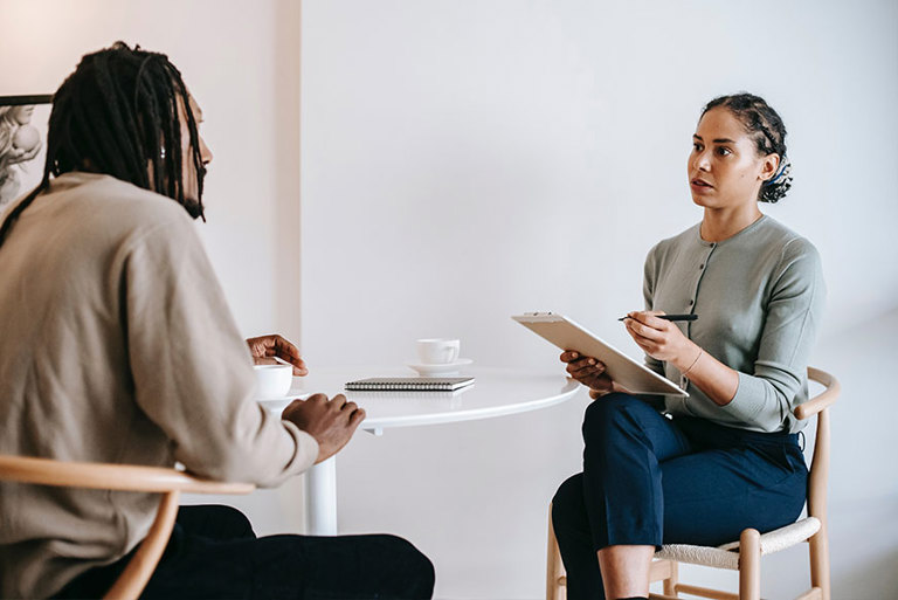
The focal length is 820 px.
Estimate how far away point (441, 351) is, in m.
1.715
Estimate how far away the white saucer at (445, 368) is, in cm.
171.9
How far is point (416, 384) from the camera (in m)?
1.529
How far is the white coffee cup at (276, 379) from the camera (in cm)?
131.6
